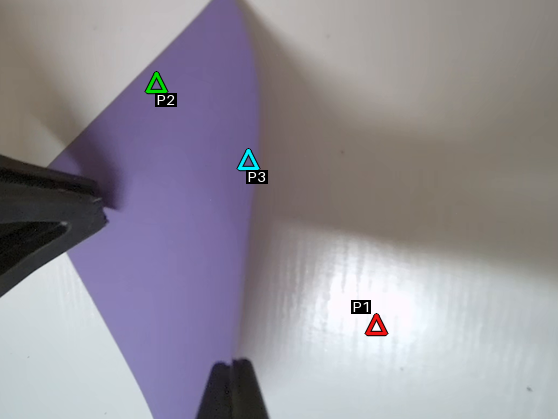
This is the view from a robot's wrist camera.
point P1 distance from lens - 138 millimeters
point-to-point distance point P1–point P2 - 114 millimeters
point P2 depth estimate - 129 millimeters
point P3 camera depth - 130 millimeters
